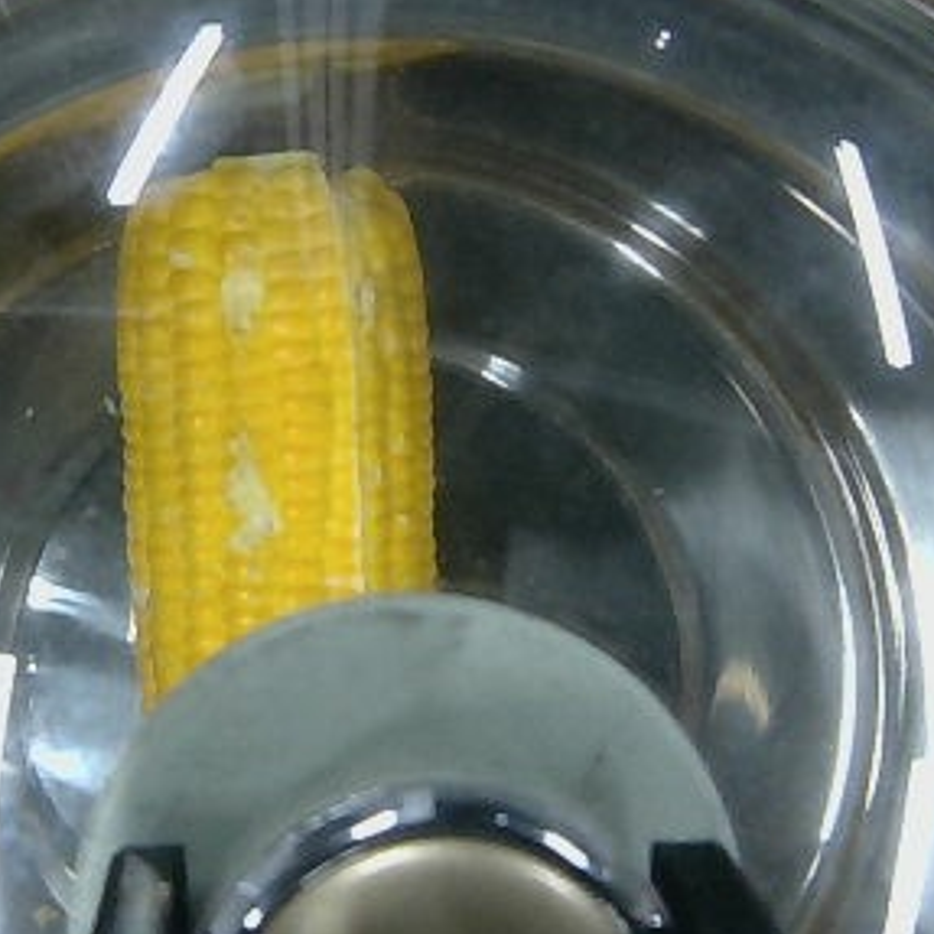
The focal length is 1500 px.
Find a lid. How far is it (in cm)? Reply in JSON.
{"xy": [844, 405], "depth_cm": 25.0}
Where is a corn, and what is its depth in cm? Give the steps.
Location: (274, 330)
Endpoints: (125, 434), (427, 418)
Size in pixels = sqrt((427 - 125)^2 + (434 - 418)^2) = 302 px
Physical size: about 4.8 cm
Depth = focal length * physical size / size in pixels = 1500 * 4.8 / 302 = 23.8 cm
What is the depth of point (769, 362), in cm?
25.9
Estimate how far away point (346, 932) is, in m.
0.13
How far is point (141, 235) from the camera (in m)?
0.23
